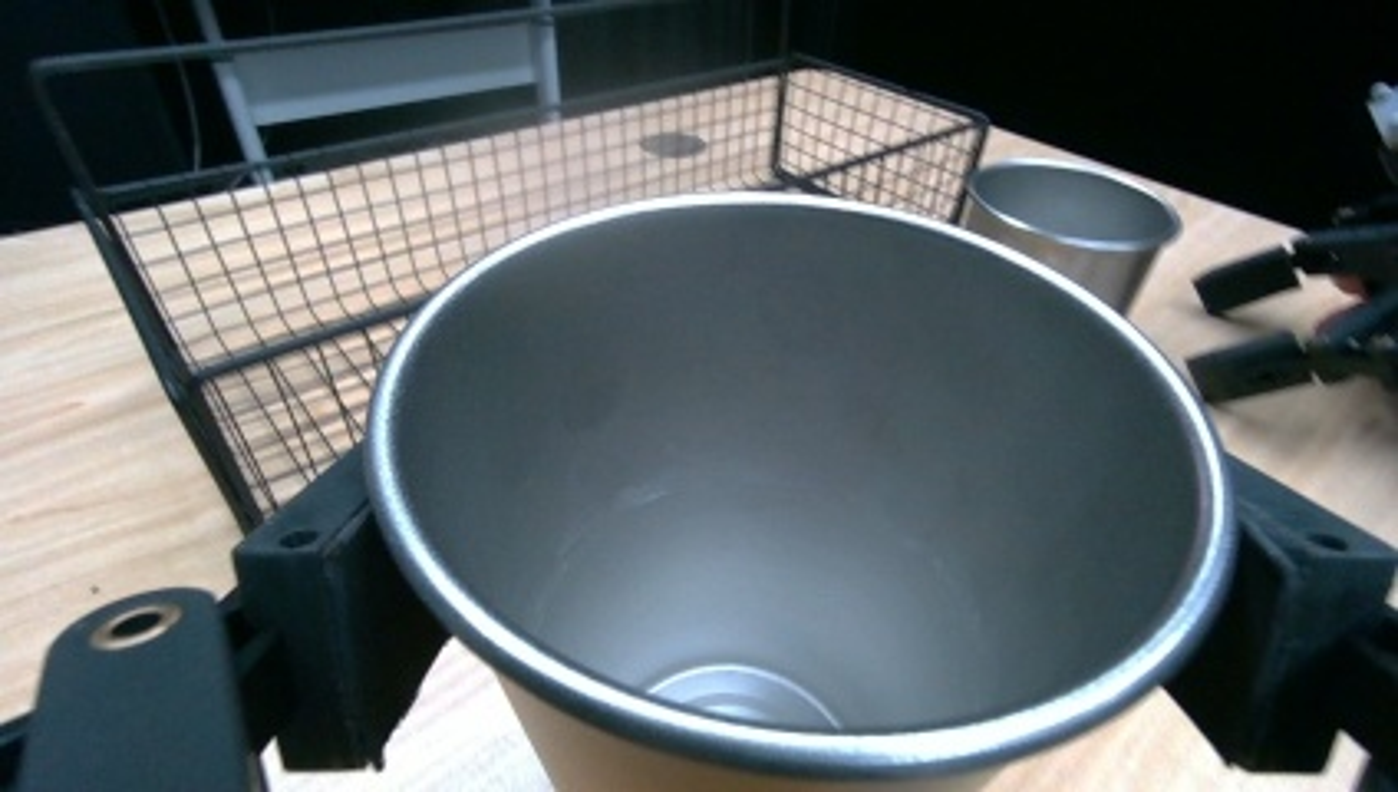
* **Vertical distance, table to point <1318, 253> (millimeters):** 48
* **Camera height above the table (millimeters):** 194
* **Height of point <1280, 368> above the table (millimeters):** 32
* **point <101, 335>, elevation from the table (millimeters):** 0
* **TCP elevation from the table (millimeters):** 118
